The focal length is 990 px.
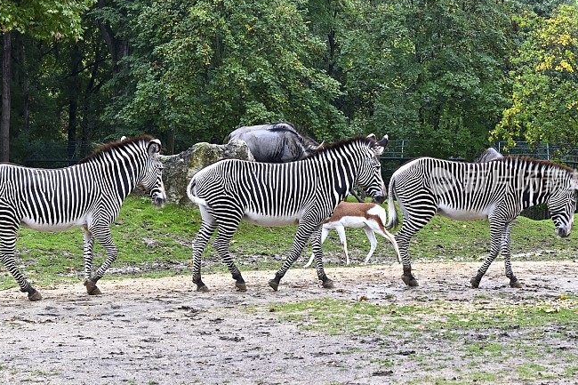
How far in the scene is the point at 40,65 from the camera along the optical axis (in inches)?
2029

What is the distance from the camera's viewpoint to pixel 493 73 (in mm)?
40320

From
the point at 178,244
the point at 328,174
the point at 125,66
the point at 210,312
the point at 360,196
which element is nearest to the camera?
the point at 210,312

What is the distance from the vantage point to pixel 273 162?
16.6 m

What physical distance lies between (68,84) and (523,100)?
25.1 m

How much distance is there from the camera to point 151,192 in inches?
623

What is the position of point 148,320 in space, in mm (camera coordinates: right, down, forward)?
(-1747, 1598, 12373)

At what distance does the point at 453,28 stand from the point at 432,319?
28679mm

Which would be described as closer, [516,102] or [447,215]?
[447,215]

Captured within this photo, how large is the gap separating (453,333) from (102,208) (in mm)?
6177

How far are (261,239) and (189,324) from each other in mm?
10980

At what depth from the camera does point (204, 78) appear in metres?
37.0

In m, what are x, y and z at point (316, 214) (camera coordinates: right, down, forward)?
(0.44, 0.36, 16.11)

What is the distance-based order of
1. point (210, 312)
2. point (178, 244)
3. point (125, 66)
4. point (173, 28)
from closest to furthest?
point (210, 312), point (178, 244), point (173, 28), point (125, 66)

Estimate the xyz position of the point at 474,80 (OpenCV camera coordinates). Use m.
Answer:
(7.18, -4.34, 38.52)

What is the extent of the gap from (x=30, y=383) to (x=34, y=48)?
43797 millimetres

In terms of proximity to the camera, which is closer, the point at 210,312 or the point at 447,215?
the point at 210,312

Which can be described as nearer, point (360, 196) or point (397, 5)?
point (360, 196)

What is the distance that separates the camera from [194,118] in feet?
117

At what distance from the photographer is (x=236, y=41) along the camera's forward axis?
35.9 metres

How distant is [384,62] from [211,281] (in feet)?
81.7

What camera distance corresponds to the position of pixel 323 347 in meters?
10.4

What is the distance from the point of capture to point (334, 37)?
154 feet
